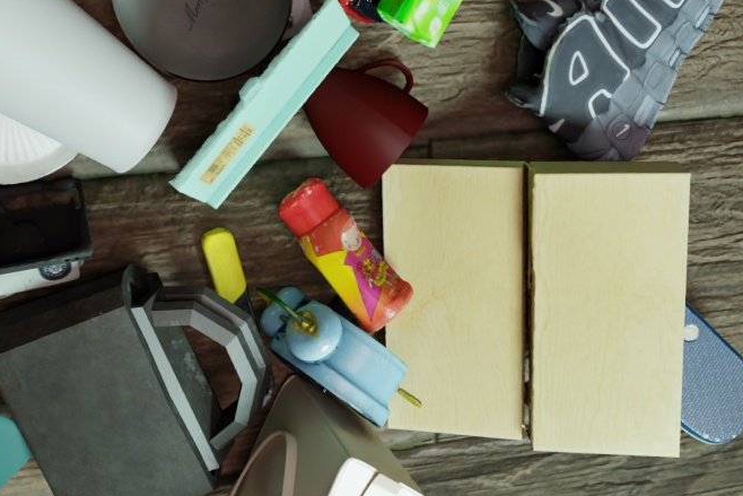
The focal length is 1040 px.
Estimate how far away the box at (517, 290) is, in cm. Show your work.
Edges: (387, 329), (683, 327)
True size across the view ≈ 25.6 cm
Apparent size = √((683 − 387)² + (329 − 327)²) = 296 px
Distance from the camera = focal length × true size / apparent size = 1040 × 25.6 / 296 = 89.9 cm
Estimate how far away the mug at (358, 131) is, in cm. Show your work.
Edges: (408, 68), (328, 155)
True size across the view ≈ 10.0 cm
Apparent size = √((408 − 328)² + (155 − 68)²) = 118 px
Distance from the camera = focal length × true size / apparent size = 1040 × 10.0 / 118 = 88.1 cm
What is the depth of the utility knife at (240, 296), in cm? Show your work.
Edges: (213, 228), (263, 404)
True size across the view ≈ 16.0 cm
Apparent size = √((263 − 213)² + (404 − 228)²) = 183 px
Distance from the camera = focal length × true size / apparent size = 1040 × 16.0 / 183 = 90.9 cm
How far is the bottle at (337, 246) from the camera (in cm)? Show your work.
Edges: (290, 192), (395, 318)
True size across the view ≈ 13.9 cm
Apparent size = √((395 − 290)² + (318 − 192)²) = 164 px
Distance from the camera = focal length × true size / apparent size = 1040 × 13.9 / 164 = 88.1 cm
